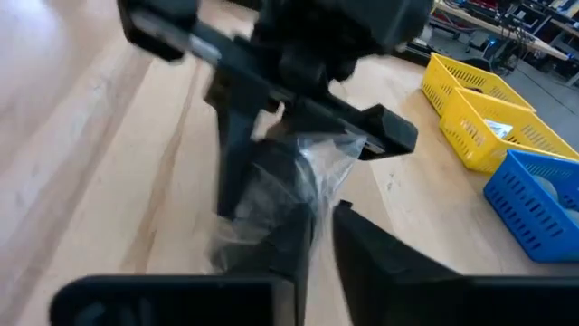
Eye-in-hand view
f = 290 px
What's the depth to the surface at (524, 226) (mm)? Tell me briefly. 294 mm.
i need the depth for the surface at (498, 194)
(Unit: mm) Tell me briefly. Maybe 326 mm.
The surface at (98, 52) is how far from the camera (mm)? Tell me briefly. 288 mm, roughly.
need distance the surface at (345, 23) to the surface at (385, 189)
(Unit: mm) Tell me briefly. Best guess: 200 mm.
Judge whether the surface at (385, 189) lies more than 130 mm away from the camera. Yep.
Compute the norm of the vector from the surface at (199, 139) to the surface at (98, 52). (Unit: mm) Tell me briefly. I get 149 mm.
